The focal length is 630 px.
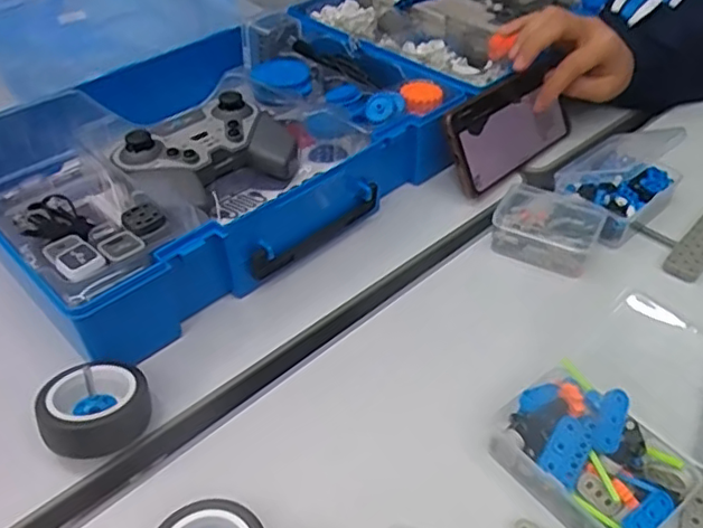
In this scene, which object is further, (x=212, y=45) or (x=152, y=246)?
(x=212, y=45)

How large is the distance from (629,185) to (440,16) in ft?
0.93

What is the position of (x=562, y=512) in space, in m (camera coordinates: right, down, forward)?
(0.111, 0.131, 0.333)

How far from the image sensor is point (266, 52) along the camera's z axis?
0.58 metres

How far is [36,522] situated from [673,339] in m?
0.40

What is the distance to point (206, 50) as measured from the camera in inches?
24.63

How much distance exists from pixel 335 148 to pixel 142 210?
0.19 meters

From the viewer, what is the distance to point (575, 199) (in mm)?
502

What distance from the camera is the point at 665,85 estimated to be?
0.63 m

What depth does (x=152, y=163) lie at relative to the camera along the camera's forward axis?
48.9 cm

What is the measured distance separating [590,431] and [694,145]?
1.235ft

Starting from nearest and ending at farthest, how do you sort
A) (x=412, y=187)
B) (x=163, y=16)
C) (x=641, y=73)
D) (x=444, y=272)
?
(x=444, y=272)
(x=412, y=187)
(x=641, y=73)
(x=163, y=16)

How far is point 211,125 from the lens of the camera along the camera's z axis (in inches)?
20.66

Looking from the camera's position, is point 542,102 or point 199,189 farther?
point 542,102

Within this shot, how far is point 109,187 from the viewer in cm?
52.7

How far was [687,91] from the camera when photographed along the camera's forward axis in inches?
25.40

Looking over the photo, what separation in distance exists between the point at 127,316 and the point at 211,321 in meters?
0.06

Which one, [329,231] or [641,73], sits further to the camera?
[641,73]

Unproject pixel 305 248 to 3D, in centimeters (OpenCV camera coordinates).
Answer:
(-3.4, -1.1, 46.9)

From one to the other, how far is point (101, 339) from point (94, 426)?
0.09 metres

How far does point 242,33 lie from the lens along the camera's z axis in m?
0.61

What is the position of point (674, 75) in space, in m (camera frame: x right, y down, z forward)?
(0.317, -0.185, 0.623)

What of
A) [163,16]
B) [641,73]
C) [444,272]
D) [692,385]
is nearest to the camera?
[692,385]
